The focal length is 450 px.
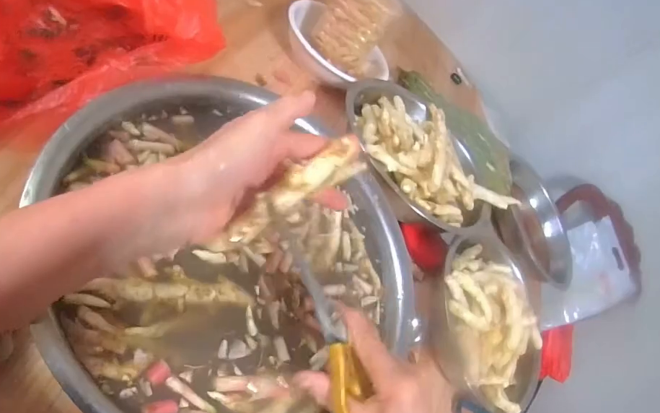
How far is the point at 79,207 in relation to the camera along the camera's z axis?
23.1 centimetres

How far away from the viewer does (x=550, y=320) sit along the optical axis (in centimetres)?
111.0

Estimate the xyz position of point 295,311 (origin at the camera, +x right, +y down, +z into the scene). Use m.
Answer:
(-0.029, 0.092, 0.385)

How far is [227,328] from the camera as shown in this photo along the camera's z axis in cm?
34.0

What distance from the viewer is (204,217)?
0.27m

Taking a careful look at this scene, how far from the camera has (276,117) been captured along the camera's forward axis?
0.29 metres

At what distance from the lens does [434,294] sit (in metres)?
0.66

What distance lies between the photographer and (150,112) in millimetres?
379

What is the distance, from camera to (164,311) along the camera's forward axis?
1.042 ft

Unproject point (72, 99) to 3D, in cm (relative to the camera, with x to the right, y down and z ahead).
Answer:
(-24.4, -11.7, 38.0)

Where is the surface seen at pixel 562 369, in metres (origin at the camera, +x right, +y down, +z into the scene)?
(0.728, 0.421, 1.135)

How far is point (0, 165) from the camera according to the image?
359 millimetres
